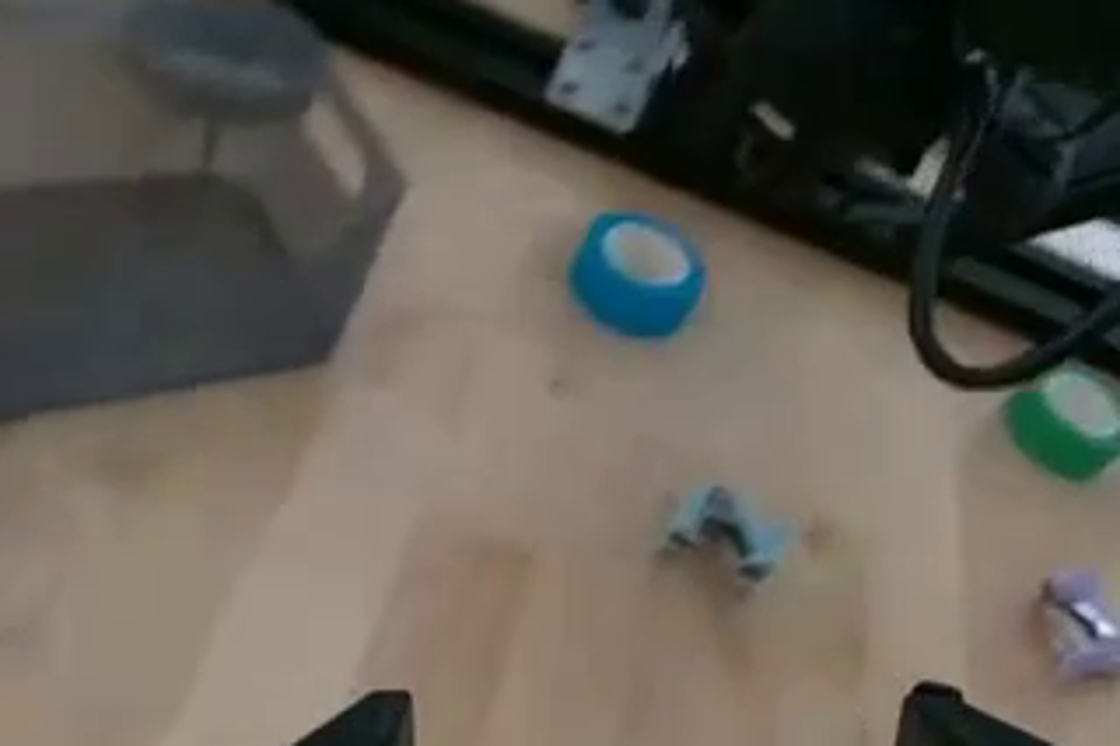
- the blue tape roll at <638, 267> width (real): 0.060 meters.
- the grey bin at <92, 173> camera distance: 0.473 meters.
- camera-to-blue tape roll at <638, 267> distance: 0.521 meters.
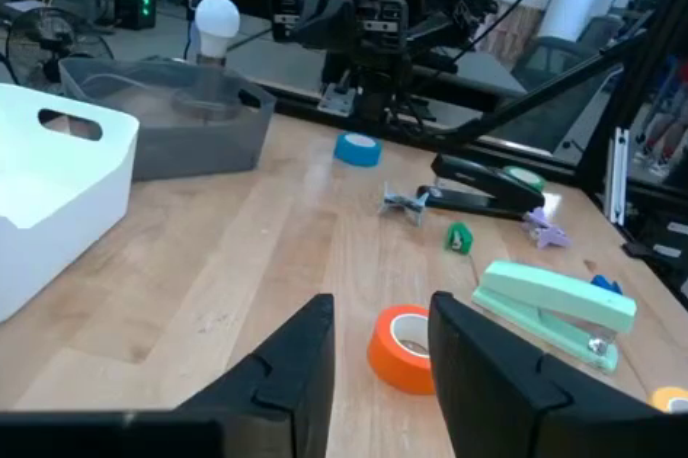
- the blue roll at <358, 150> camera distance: 0.614 meters.
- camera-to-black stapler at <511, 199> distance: 0.578 meters.
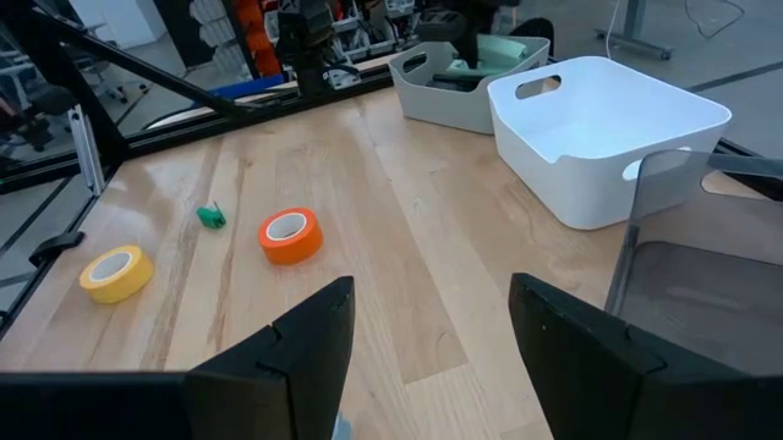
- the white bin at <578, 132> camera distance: 0.474 meters.
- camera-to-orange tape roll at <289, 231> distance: 0.410 meters.
